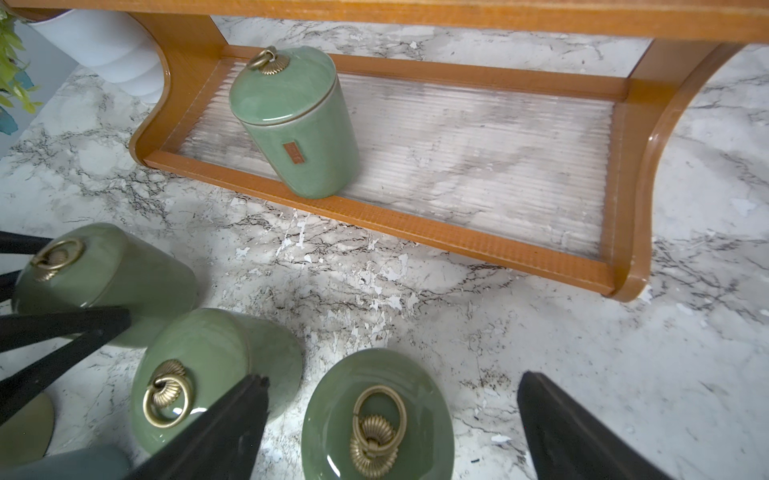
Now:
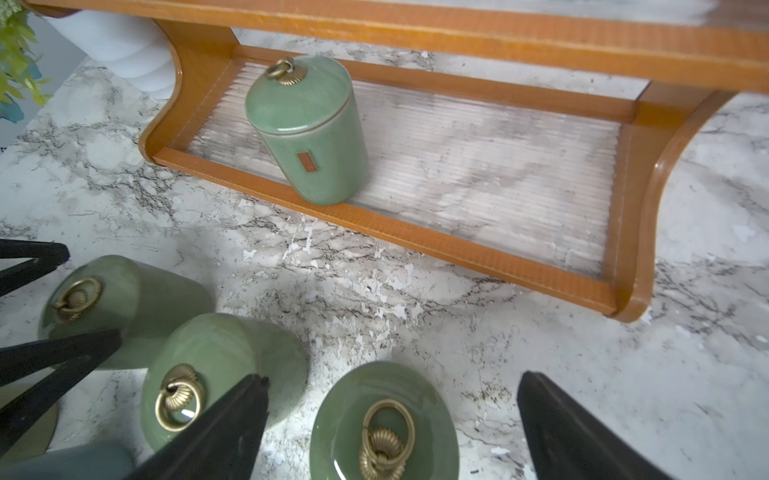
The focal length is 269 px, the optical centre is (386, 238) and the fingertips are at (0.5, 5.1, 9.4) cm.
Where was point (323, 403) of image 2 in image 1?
[313, 394]
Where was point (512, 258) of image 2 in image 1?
[506, 242]
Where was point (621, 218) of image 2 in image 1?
[616, 196]
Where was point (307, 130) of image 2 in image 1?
[292, 119]
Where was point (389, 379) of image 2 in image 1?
[383, 366]
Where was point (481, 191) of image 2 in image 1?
[474, 178]
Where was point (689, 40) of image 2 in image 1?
out of view
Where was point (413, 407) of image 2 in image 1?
[407, 394]
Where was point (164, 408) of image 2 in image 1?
[151, 404]
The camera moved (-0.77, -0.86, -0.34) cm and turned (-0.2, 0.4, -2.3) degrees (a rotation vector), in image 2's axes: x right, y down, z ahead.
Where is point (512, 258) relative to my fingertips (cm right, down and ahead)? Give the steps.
Match in image 1: (506, 242)
Lens distortion: small, but non-square pixels can throw off triangulation
Depth: about 21.0 cm
Right of the camera: about 9.8 cm
Down from the camera: about 1.4 cm
Offset = (right, down, depth) - fingertips = (9.8, 1.4, 21.0) - (0.5, 5.1, 9.4) = (9.3, -3.7, 11.6) cm
Between the fingers? no
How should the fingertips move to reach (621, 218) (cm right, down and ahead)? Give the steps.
Match in image 1: (616, 196)
Lens distortion: small, but non-square pixels can throw off triangulation
Depth: about 21.5 cm
Right of the camera = (x - centre x) * depth / focal length = (621 - 386) * 21.5 / 269 = 18.8 cm
Down from the camera = (y - centre y) * depth / focal length = (218 - 238) * 21.5 / 269 = -1.6 cm
Offset = (right, down, depth) - fingertips = (18.8, -1.6, 21.5) - (0.5, 5.1, 9.4) = (18.3, -6.7, 12.1) cm
Between the fingers? no
